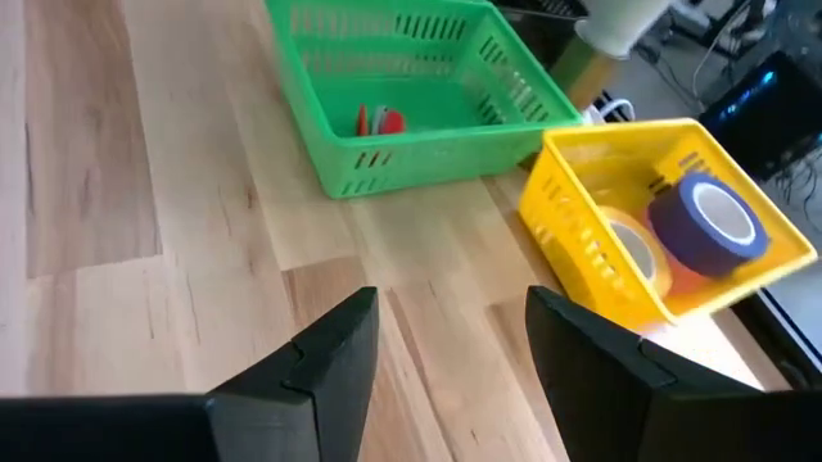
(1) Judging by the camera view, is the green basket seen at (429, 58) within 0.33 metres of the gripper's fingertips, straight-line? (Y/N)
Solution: Y.
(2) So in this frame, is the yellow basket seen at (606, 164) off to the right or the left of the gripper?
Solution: Right.
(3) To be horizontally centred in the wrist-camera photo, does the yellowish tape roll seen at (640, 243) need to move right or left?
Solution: Left.
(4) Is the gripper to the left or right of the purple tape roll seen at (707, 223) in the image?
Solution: Left.
